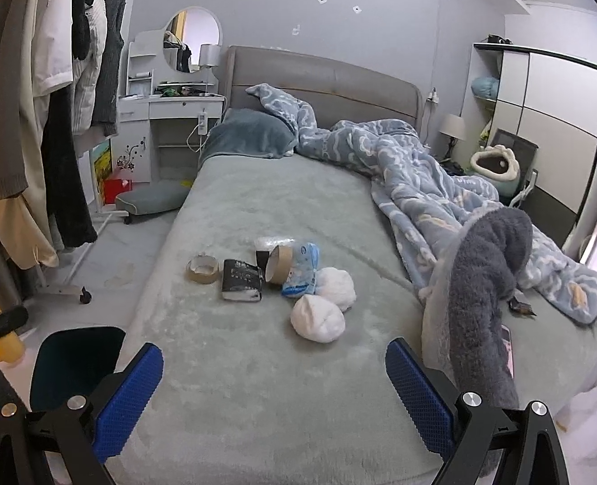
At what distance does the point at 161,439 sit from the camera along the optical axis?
0.599 ft

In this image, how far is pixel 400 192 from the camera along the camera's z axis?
0.728m

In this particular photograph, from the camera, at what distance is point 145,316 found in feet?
1.073

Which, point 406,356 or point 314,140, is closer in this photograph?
point 406,356

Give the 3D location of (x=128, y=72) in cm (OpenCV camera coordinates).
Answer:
(-118.4, -127.7, 144.7)

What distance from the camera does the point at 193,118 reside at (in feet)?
5.623

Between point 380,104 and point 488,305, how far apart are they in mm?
2038

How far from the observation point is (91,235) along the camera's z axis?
67.5 cm

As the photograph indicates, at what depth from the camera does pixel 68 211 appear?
1.965 ft

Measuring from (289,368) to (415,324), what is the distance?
210mm

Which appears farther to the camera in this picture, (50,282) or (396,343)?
(50,282)

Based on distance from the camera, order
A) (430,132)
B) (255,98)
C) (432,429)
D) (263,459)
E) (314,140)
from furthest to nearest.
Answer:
(430,132) → (255,98) → (314,140) → (263,459) → (432,429)

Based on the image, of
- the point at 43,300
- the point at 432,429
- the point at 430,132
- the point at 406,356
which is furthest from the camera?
the point at 430,132

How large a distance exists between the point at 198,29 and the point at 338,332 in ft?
7.129

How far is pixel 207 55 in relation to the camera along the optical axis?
1.456 m

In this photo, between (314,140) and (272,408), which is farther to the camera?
(314,140)

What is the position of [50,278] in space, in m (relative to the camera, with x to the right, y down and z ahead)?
(-1.041, 0.131, 0.815)

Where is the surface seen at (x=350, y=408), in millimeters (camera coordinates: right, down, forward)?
(58, 171, 250)

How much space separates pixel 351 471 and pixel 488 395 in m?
0.149

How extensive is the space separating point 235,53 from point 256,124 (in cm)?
90.0

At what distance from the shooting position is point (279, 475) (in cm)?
17.9

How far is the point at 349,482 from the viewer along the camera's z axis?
18.2 cm

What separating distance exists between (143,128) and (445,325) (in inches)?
74.55
